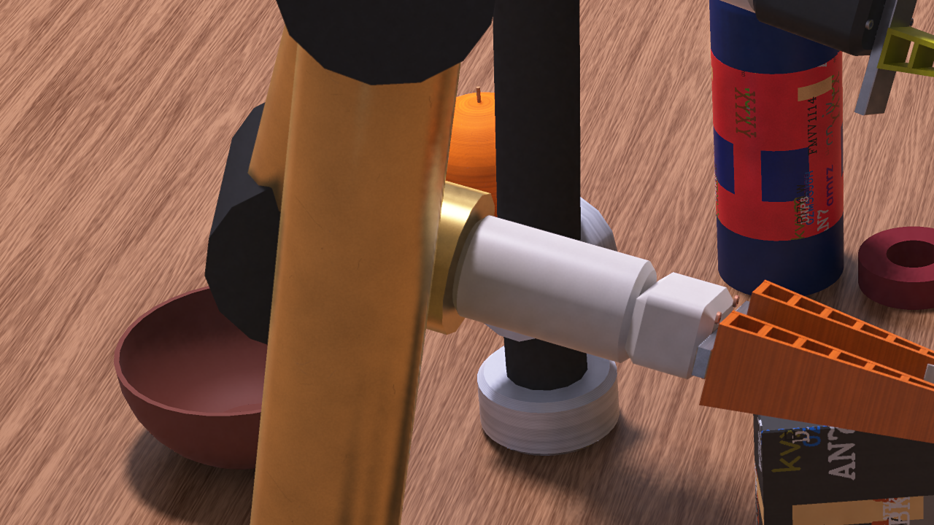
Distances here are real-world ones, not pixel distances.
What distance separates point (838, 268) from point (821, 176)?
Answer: My estimate is 0.07 m.
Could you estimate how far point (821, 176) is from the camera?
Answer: It's roughly 1.74 m from the lens.
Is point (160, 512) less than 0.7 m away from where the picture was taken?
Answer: No
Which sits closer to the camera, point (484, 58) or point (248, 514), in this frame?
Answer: point (248, 514)
